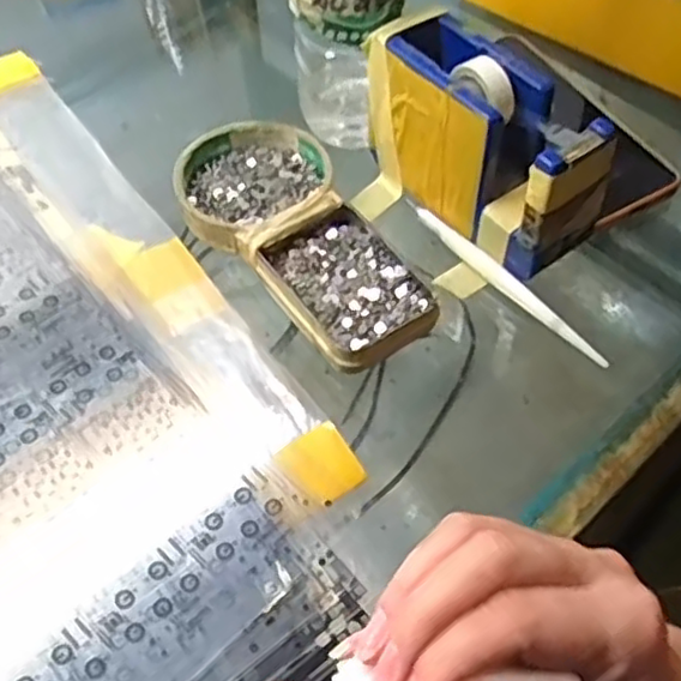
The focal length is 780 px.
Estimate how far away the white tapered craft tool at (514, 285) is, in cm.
40.3
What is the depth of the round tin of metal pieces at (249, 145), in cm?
42.1
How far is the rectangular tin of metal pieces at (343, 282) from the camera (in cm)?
39.1
